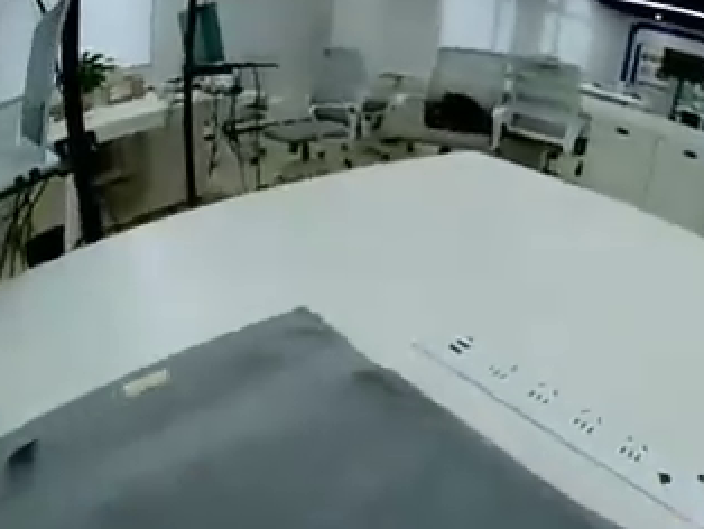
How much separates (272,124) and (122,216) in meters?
1.132

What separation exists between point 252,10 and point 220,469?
468.8 centimetres

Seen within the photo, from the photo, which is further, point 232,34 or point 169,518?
point 232,34

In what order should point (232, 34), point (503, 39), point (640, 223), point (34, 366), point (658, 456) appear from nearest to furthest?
1. point (658, 456)
2. point (34, 366)
3. point (640, 223)
4. point (232, 34)
5. point (503, 39)

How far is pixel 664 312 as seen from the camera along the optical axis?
45.5 centimetres

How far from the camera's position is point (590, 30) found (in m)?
5.609

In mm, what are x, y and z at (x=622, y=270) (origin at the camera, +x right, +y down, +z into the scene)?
(346, -3, 547)

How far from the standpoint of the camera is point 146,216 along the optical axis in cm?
285.1

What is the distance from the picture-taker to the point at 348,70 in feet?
10.625

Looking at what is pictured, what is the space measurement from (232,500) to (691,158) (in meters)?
2.516

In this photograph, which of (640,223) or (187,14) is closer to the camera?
(640,223)

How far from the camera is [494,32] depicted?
5.130 meters

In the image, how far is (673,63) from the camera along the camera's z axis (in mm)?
4140

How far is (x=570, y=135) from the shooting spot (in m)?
2.420

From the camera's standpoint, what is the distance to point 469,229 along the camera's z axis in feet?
2.103

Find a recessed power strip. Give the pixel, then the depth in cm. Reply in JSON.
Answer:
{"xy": [566, 435], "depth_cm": 30.2}

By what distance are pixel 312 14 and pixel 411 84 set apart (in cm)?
177.4

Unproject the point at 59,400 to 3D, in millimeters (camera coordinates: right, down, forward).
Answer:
(-264, 101, 349)
